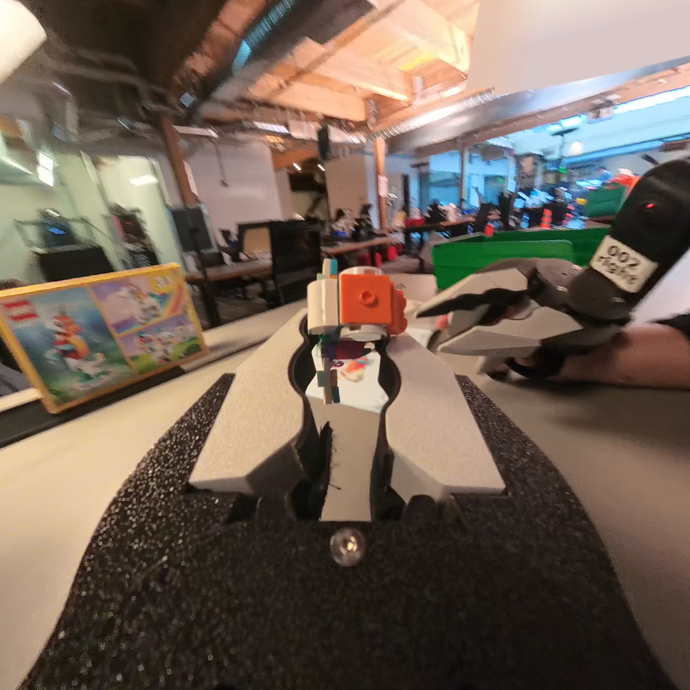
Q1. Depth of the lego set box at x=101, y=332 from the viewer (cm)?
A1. It's about 36 cm away.

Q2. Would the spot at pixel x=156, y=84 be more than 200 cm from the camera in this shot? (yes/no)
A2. yes

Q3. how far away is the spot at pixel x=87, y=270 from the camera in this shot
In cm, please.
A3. Close to 249 cm.

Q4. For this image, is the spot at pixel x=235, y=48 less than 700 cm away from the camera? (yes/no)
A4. yes

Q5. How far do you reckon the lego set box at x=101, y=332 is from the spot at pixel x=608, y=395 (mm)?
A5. Roughly 552 mm.

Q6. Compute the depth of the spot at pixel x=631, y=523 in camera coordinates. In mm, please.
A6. 158 mm.

